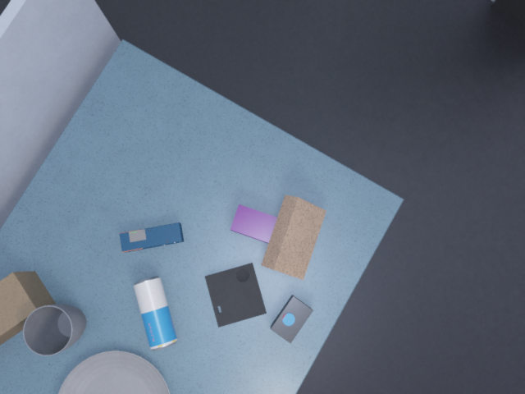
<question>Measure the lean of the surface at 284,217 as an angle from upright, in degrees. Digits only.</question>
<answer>40</answer>
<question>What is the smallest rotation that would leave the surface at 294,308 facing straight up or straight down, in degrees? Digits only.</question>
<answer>1</answer>
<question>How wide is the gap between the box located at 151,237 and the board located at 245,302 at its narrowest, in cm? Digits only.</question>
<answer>8.1</answer>
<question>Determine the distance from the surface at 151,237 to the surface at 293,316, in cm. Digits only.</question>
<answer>31.5</answer>
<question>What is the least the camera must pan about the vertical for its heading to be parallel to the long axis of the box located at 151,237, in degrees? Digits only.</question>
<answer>80</answer>
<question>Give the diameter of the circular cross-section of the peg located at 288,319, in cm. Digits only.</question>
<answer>2.3</answer>
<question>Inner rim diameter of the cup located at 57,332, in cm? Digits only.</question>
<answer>8.3</answer>
